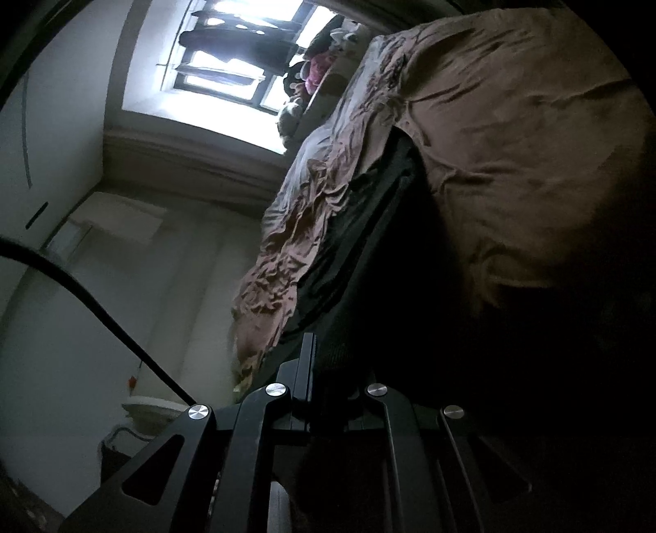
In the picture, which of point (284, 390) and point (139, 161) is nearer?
point (284, 390)

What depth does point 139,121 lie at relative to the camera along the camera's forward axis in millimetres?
1397

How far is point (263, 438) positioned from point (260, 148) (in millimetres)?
2134

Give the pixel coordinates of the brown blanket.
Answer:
(513,143)

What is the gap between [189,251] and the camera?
5.665ft

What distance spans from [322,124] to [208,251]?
1.257 meters

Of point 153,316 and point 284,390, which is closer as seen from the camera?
point 284,390

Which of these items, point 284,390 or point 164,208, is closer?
point 284,390

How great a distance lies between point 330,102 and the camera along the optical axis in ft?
4.934

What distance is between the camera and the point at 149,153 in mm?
1560

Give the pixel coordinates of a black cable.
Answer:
(102, 315)

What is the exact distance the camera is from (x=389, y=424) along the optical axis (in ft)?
0.217

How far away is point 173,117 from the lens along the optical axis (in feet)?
5.079

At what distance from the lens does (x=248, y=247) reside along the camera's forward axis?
2047 millimetres

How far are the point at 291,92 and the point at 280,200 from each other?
1193 millimetres

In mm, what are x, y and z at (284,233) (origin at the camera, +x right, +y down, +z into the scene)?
(-203, -233, 1347)

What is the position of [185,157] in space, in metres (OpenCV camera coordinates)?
(-1.092, -0.952, 1.679)

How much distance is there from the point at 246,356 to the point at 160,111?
206.9 centimetres

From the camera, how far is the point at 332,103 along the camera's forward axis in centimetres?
150.7
